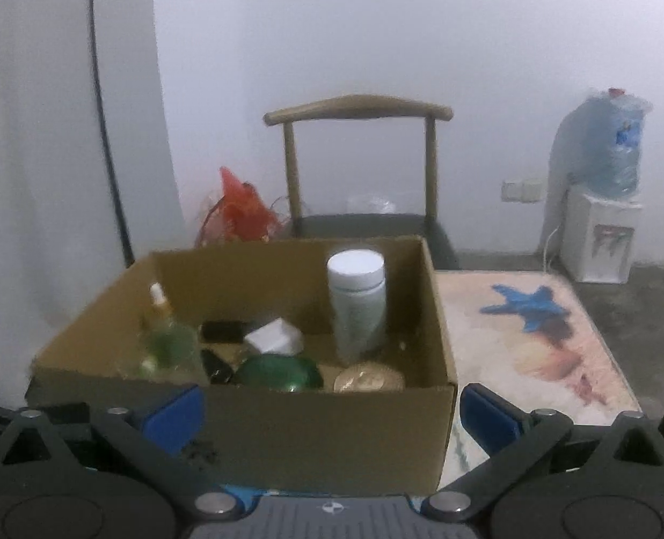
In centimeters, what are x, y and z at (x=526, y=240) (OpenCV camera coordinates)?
(84.8, -13.5, 158.3)

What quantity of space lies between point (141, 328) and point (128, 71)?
1051 millimetres

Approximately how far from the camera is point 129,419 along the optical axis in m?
0.083

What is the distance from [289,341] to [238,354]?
0.065 metres

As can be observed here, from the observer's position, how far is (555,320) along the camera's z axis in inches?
16.27

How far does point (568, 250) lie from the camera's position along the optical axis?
143.6 cm

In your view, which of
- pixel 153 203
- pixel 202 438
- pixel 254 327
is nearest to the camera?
pixel 202 438

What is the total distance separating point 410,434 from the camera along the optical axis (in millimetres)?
206

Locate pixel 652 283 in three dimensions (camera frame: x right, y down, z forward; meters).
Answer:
(1.385, 0.039, 1.301)

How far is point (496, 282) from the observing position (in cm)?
50.9

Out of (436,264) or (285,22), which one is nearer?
(436,264)

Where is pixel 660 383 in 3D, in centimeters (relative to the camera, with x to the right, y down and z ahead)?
(97.2, 31.8, 83.6)

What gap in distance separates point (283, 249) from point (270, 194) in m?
1.408

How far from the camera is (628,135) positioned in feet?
3.537

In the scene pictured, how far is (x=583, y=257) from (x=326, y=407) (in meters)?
1.489

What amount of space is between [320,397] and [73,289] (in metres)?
1.206

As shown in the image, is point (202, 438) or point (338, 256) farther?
point (338, 256)

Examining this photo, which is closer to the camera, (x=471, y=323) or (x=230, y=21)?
(x=471, y=323)

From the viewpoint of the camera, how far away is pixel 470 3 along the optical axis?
3.938ft

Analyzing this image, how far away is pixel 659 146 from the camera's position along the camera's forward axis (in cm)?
119.7

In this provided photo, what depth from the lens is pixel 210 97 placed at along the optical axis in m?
1.321

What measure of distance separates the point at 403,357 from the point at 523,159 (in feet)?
4.530

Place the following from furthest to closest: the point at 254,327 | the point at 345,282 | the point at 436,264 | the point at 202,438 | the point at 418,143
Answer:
the point at 418,143
the point at 436,264
the point at 254,327
the point at 345,282
the point at 202,438
